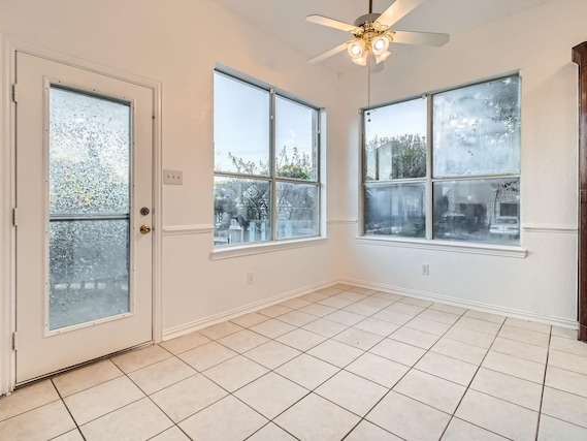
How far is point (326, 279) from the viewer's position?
14.3ft

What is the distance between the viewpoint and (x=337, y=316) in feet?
10.4

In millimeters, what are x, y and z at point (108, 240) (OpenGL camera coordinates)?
(-1359, -145, -2273)

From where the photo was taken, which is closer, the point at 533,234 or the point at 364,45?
the point at 364,45

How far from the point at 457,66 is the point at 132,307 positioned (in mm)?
4002

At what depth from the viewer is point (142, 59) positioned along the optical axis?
7.94 ft

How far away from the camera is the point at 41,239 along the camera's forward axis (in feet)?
6.40

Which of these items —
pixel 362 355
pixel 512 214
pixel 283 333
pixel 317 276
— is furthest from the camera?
pixel 317 276

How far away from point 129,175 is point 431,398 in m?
2.54

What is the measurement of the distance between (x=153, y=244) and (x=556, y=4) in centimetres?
417

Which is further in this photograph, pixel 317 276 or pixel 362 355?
pixel 317 276

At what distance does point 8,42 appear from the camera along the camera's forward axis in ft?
5.95

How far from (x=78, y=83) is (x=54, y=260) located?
120 cm

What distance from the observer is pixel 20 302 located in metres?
1.88

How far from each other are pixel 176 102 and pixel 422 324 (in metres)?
3.00

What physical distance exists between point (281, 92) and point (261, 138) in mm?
643

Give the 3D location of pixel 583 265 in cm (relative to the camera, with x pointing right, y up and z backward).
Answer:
(239, -38, -260)

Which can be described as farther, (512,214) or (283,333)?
(512,214)

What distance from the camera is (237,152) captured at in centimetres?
331

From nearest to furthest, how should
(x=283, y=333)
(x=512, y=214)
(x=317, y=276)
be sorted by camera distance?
(x=283, y=333), (x=512, y=214), (x=317, y=276)

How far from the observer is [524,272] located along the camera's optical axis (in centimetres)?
311

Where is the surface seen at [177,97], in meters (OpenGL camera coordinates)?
(-0.99, 1.05, -2.65)

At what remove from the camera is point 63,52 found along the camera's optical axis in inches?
79.8
